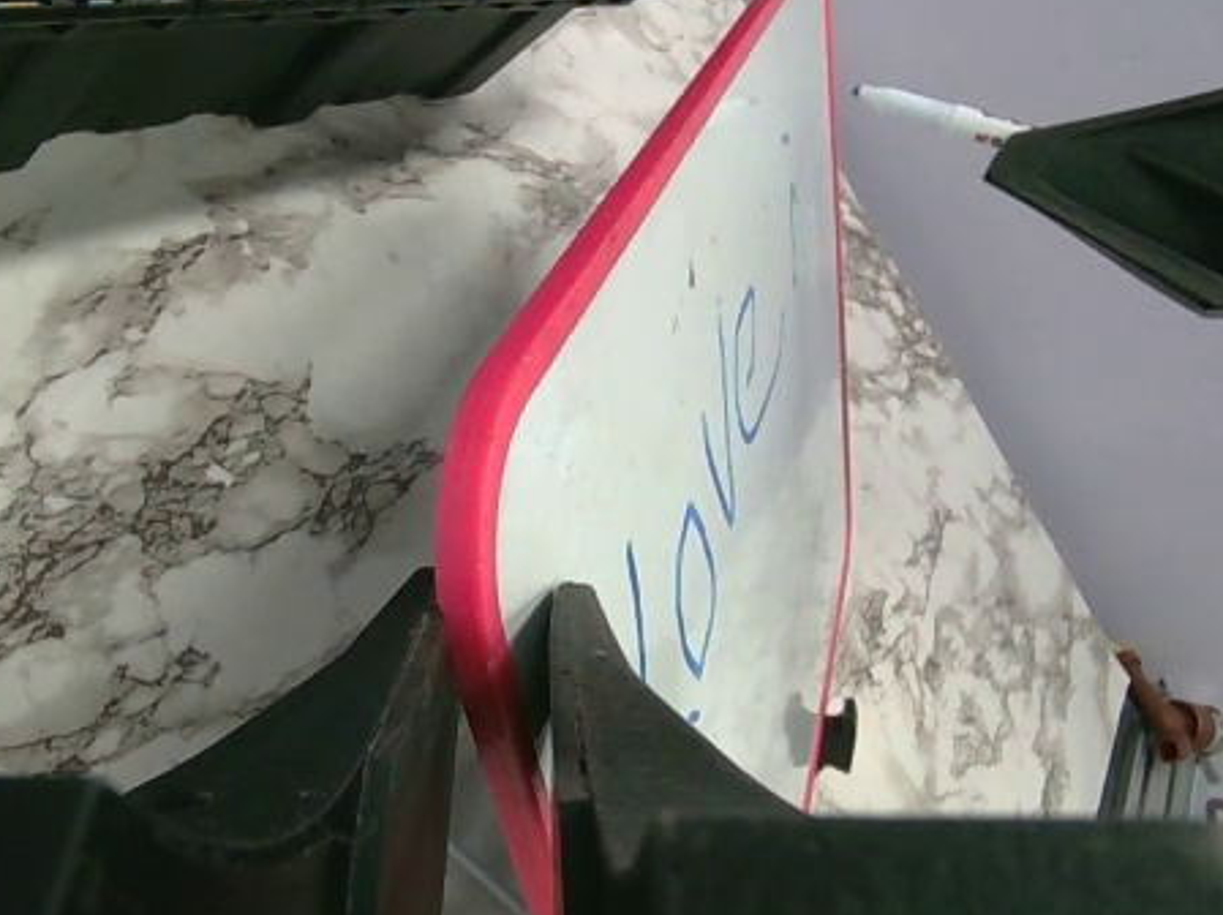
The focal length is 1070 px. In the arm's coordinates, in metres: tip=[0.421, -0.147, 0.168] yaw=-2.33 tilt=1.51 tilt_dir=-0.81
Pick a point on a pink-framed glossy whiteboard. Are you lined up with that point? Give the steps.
Pink-framed glossy whiteboard: at (649, 450)
Going straight down, the gripper lands at: (492, 613)
Error right in the image ≈ 0.029 m
Error up in the image ≈ 0.039 m
Image right, in the arm's axes = (cos(yaw), sin(yaw)) = (cos(-2.33), sin(-2.33)) = (-0.688, -0.725)
Image up, in the arm's axes = (-sin(yaw), cos(yaw)) = (0.725, -0.688)
Move = error right × image right + error up × image up = 0.029 × (-0.688, -0.725) + 0.039 × (0.725, -0.688) = (0.008, -0.048) m
Target = tip + move = (0.421, -0.147) + (0.008, -0.048) = (0.429, -0.195) m
Distance to move = √(0.008² + (-0.048)²) = 0.049 m
Lined up (within 0.02 m)? 0.049 ≥ 0.02, so no
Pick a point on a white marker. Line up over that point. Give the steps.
White marker: at (957, 118)
Going straight down, the gripper lands at: (492, 613)
Error right in the image ≈ 0.146 m
Error up in the image ≈ 0.208 m
Image right, in the arm's axes = (cos(yaw), sin(yaw)) = (cos(-2.33), sin(-2.33)) = (-0.688, -0.725)
Image up, in the arm's axes = (-sin(yaw), cos(yaw)) = (0.725, -0.688)
Move = error right × image right + error up × image up = 0.146 × (-0.688, -0.725) + 0.208 × (0.725, -0.688) = (0.050, -0.249) m
Target = tip + move = (0.421, -0.147) + (0.050, -0.249) = (0.471, -0.396) m
Distance to move = √(0.050² + (-0.249)²) = 0.254 m
Already lined up (within 0.02 m)? 0.254 ≥ 0.02, so no
